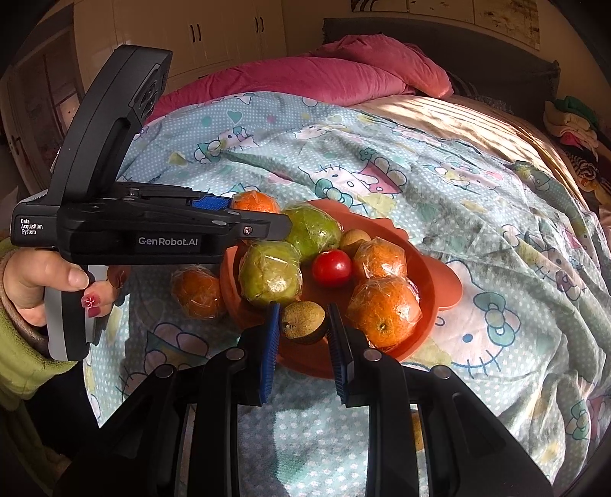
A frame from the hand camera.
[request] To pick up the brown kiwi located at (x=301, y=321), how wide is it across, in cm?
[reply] approximately 2.0 centimeters
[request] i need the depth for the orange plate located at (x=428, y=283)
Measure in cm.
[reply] approximately 13.3 centimeters
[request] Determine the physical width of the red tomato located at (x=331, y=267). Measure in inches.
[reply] approximately 1.1 inches
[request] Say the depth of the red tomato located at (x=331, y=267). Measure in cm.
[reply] approximately 14.9 centimeters
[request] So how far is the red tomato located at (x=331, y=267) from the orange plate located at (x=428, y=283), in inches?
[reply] approximately 2.5 inches
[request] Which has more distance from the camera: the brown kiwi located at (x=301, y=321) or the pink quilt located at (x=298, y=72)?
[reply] the pink quilt
